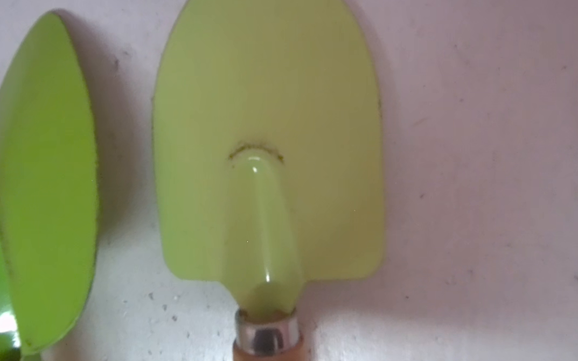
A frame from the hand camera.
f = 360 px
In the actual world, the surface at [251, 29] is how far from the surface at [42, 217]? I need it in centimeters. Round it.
I'd say 8 centimeters.
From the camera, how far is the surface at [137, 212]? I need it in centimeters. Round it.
Estimated at 13 centimeters.
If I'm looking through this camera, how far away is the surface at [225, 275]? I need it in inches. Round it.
It's about 4 inches away.
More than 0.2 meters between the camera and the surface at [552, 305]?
no
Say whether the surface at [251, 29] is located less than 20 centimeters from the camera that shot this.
yes
